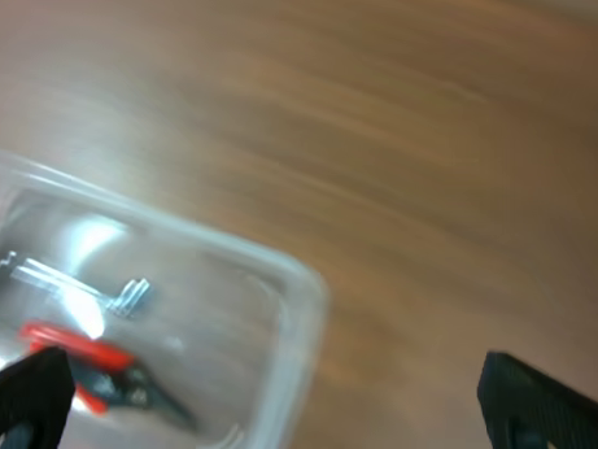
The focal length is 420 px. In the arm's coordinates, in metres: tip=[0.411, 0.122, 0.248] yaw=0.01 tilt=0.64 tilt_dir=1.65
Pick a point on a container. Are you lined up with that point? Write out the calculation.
Container: at (205, 301)
Going straight down, the gripper lands at: (293, 323)
Error right in the image ≈ -0.075 m
Error up in the image ≈ 0.018 m
Image right, in the arm's axes = (cos(yaw), sin(yaw)) = (cos(0.01), sin(0.01)) = (1.000, 0.010)
Image up, in the arm's axes = (-sin(yaw), cos(yaw)) = (-0.010, 1.000)
Move = error right * image right + error up * image up = -0.075 * (1.000, 0.010) + 0.018 * (-0.010, 1.000) = (-0.075, 0.017) m
Target = tip + move = (0.411, 0.122) + (-0.075, 0.017) = (0.336, 0.139) m
Length of the move = sqrt((-0.075)^2 + 0.017^2) = 0.077 m
Lined up (within 0.02 m)? 0.077 >= 0.02, so no
